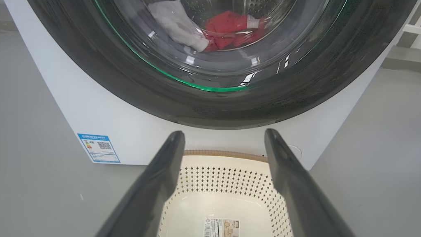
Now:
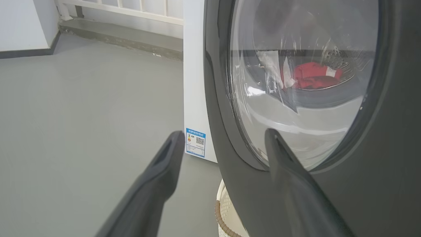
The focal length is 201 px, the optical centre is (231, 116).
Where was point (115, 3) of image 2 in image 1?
out of view
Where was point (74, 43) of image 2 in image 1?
out of view
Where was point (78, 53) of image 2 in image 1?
out of view
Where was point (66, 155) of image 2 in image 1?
out of view
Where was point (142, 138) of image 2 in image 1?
[29, 156]
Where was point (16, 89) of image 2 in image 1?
out of view
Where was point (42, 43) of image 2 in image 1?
out of view
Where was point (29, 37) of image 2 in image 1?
out of view
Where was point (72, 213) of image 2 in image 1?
out of view
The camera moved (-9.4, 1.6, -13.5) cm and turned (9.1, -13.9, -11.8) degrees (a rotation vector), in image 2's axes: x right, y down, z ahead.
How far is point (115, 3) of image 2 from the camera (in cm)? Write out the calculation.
In image 1: out of view, so can't triangulate
Depth by eye ≈ 132.9 cm
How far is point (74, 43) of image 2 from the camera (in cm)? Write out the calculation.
In image 1: out of view, so can't triangulate
Depth by eye ≈ 142.7 cm
